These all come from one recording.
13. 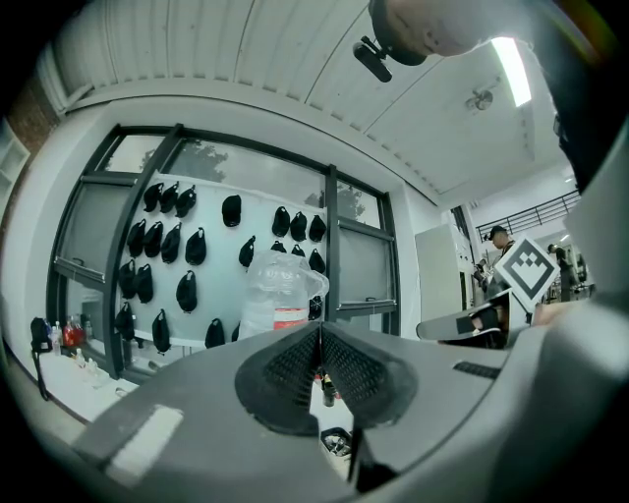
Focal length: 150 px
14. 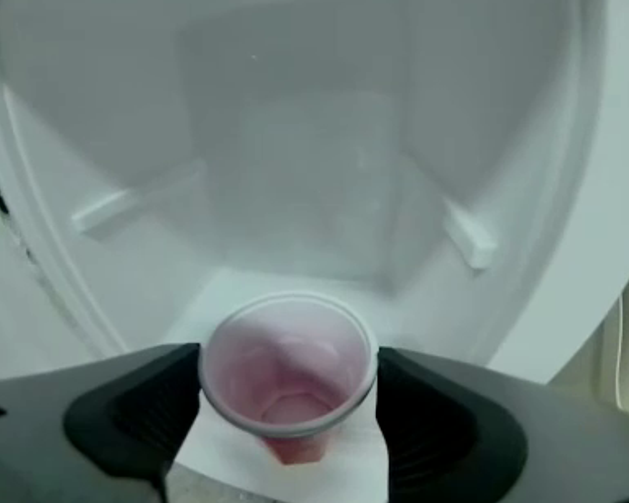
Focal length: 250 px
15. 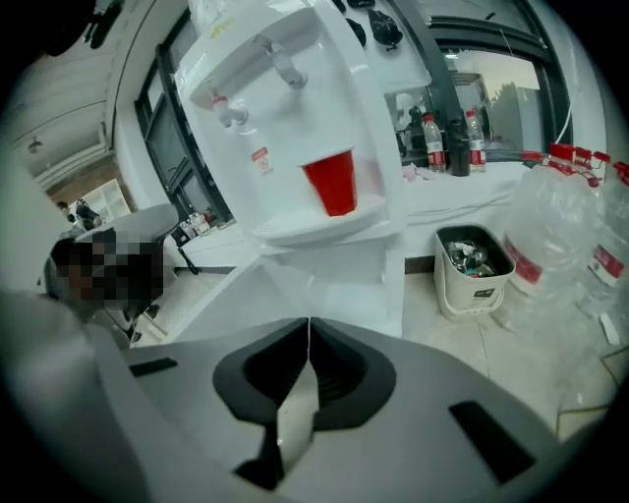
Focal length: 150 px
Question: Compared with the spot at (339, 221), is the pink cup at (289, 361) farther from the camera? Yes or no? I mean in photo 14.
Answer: no

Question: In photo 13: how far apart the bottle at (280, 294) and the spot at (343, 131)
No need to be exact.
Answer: 1.7 m

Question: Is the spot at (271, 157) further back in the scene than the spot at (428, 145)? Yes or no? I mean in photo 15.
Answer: no

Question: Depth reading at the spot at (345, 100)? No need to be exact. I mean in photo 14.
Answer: 0.2 m

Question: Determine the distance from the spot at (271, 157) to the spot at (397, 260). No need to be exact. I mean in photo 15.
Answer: 0.3 m

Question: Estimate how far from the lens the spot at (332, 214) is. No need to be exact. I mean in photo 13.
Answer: 1.4 m

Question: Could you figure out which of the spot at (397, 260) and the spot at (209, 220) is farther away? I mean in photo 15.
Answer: the spot at (209, 220)

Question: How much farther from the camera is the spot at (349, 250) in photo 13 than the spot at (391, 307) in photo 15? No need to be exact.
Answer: 1.1 m

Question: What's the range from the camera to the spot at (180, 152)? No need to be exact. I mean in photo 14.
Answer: 0.2 m

